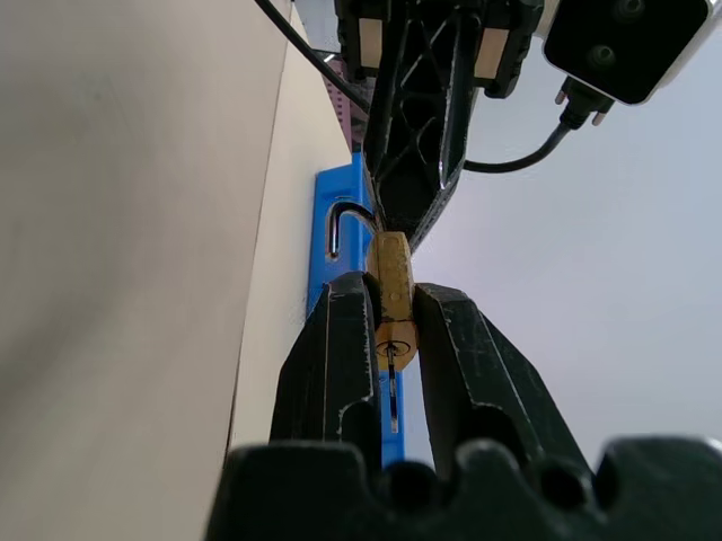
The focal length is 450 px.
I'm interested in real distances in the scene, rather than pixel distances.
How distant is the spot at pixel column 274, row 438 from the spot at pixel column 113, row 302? Approximately 17.3 cm
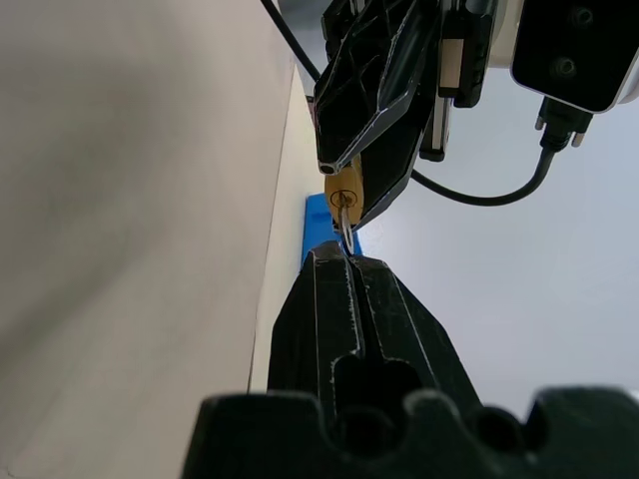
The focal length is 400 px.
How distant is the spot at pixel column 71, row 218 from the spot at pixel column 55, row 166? Approximately 2.2 cm
